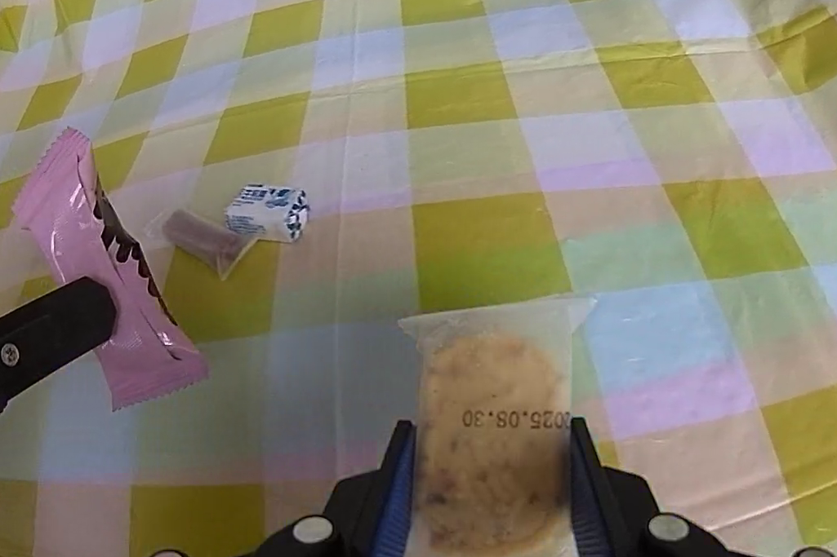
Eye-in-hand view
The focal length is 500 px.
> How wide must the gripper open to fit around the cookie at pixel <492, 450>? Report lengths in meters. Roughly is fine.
0.03 m
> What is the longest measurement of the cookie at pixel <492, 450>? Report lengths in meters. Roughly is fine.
0.05 m
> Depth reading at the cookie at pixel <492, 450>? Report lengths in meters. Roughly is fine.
0.11 m
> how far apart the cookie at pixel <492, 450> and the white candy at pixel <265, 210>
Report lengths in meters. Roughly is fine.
0.14 m
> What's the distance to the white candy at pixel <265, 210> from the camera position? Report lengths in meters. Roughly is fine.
0.19 m
